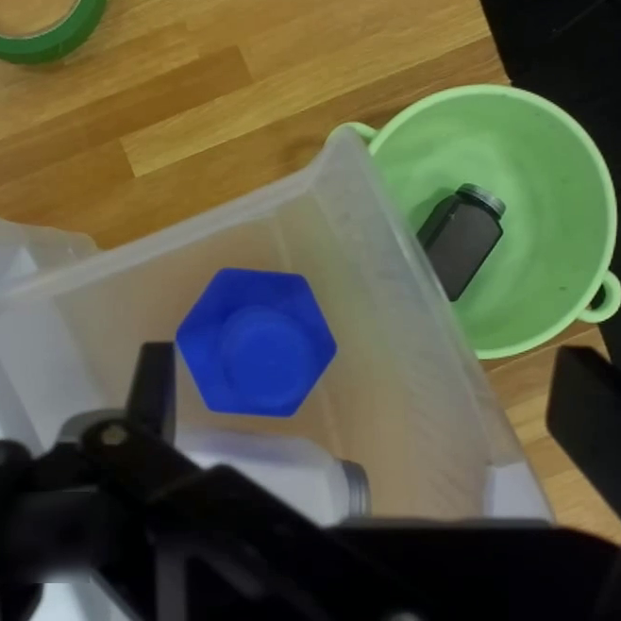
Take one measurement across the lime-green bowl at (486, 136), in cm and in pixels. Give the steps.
Physical size ~ 15.2 cm
Edges: (447, 90), (575, 319)
Size in pixels = sqrt((575 - 447)**2 + (319 - 90)**2) = 262 px
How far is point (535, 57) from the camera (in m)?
1.248
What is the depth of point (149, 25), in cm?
44.0
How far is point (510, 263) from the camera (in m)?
0.454
